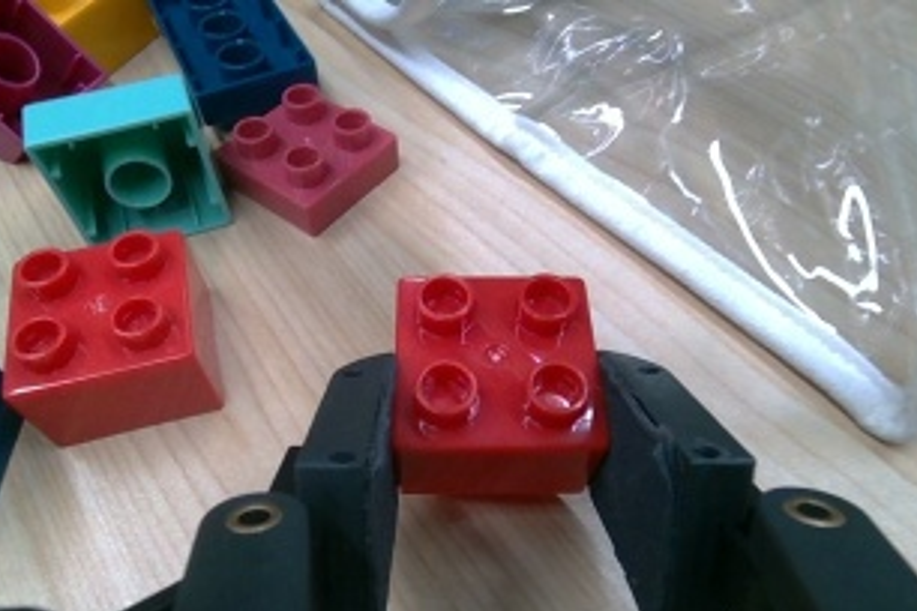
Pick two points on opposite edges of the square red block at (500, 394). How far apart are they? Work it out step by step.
True size ≈ 3.2 cm
Edge pixels: (500, 277), (500, 498)
Apparent size = 498 − 277 = 221 px
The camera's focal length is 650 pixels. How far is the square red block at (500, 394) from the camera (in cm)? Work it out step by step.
Distance from the camera = focal length × true size / apparent size = 650 × 3.2 / 221 = 9.4 cm
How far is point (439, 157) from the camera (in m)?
0.166
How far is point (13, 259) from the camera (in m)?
0.148
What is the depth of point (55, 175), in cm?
12.9
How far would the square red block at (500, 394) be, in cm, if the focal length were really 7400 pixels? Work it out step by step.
Distance from the camera = focal length × true size / apparent size = 7400 × 3.2 / 221 = 107.1 cm
